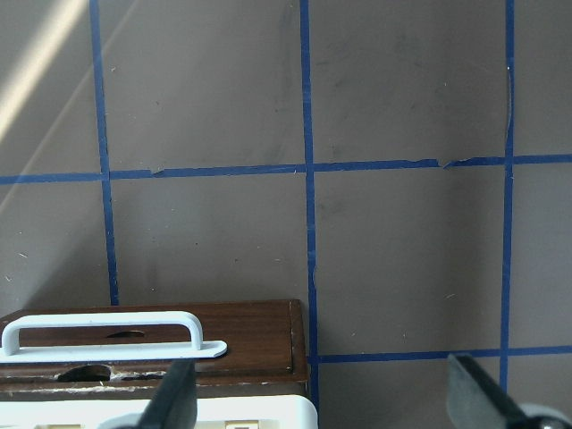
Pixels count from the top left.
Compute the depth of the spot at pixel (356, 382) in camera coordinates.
It's 51.2 centimetres away.

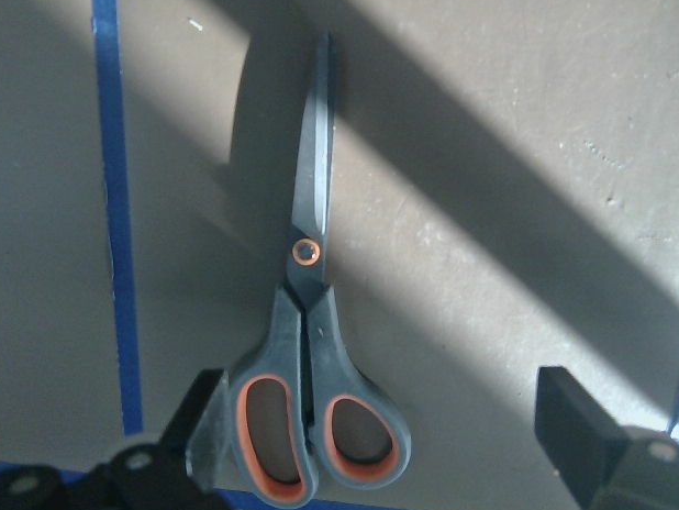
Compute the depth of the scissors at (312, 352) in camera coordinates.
It's 20.0 centimetres away.

